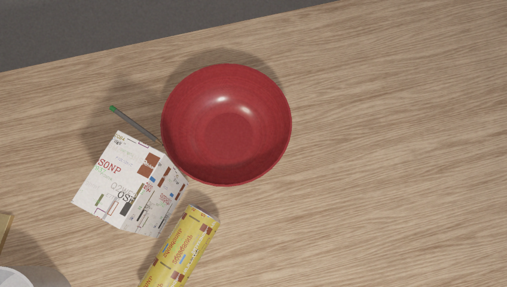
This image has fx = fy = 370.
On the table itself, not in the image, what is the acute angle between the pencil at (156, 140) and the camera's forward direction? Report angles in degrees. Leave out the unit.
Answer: 55
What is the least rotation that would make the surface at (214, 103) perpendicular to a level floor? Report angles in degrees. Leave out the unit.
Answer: 55
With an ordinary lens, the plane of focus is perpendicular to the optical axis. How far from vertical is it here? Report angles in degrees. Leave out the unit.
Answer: 72
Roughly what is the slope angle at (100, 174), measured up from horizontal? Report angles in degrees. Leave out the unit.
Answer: 0
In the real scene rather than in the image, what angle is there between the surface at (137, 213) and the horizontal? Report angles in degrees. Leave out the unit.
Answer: 90
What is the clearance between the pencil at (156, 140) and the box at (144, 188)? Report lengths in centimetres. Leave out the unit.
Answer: 3.3
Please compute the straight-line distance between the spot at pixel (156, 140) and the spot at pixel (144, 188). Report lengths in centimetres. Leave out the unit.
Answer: 19.1
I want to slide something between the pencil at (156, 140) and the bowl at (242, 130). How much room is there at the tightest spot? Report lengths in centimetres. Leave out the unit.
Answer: 3.2
